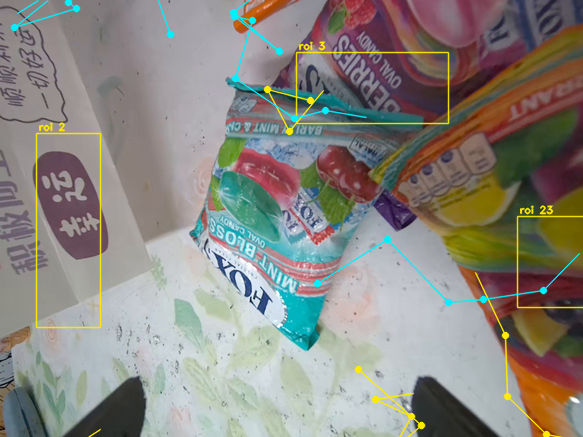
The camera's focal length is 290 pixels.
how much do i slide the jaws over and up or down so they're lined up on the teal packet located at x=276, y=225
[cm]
0.1 cm right, 1.3 cm up

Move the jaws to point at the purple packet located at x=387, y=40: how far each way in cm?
5.4 cm right, 10.2 cm up

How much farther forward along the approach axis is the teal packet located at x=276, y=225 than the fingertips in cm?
9.2 cm

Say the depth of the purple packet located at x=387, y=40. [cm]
13.7 cm

